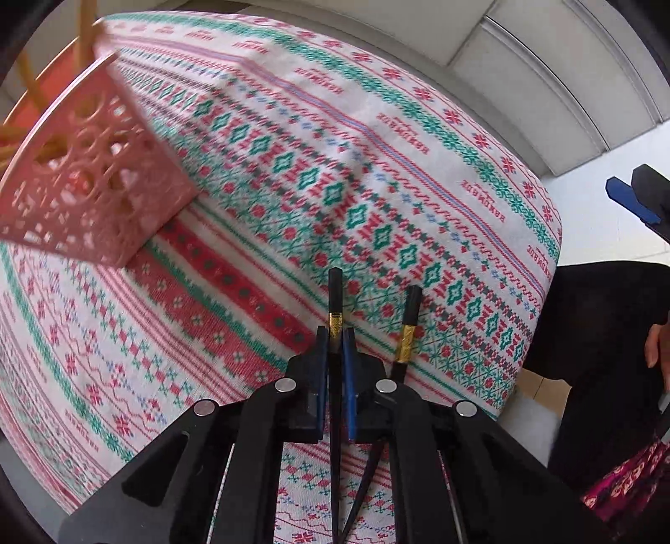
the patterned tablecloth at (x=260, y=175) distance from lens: 0.125 m
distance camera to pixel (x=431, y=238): 0.134 m
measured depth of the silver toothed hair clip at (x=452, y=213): no silver toothed hair clip in this image
